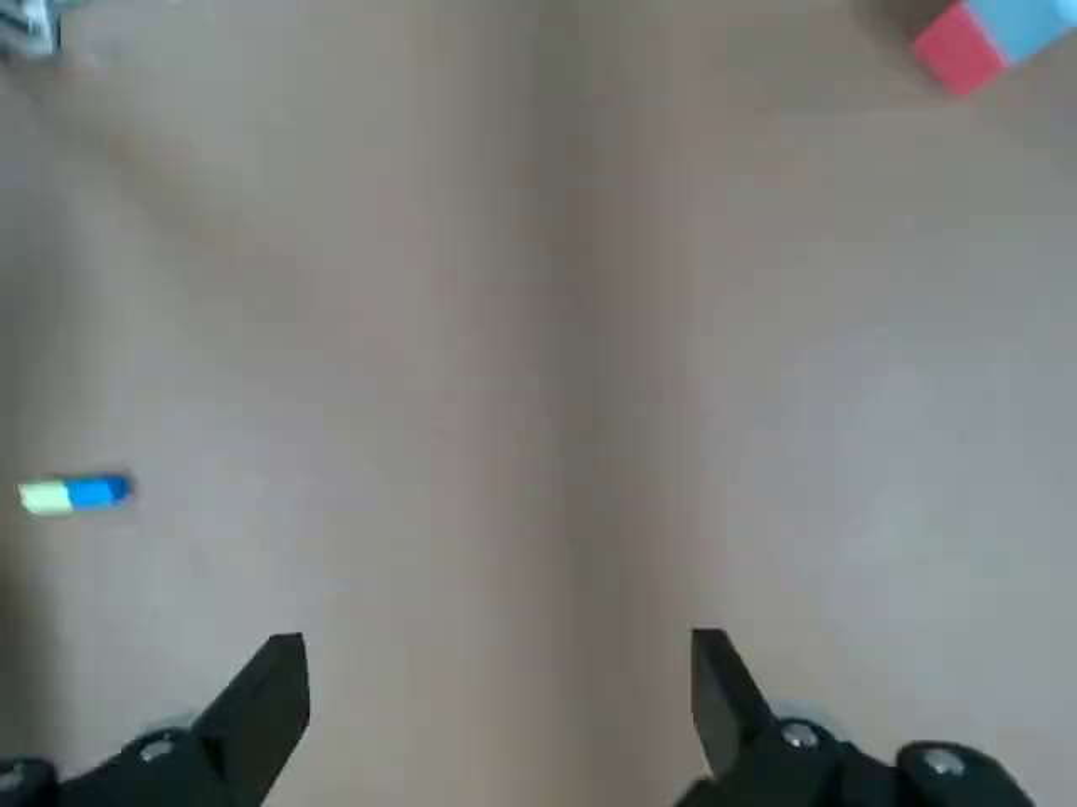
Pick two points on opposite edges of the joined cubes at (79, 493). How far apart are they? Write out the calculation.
True size ≈ 10.1 cm
Edge pixels: (21, 499), (133, 489)
Size in pixels = √((133 − 21)² + (499 − 489)²) = 112 px
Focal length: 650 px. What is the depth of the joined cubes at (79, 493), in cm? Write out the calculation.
Distance = focal length × true size / size in pixels = 650 × 10.1 / 112 = 58.6 cm
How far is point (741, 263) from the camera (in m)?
0.534
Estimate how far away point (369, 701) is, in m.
0.591
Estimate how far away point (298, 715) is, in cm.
13.5
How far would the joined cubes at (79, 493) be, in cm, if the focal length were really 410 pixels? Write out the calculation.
Distance = focal length × true size / size in pixels = 410 × 10.1 / 112 = 37.0 cm
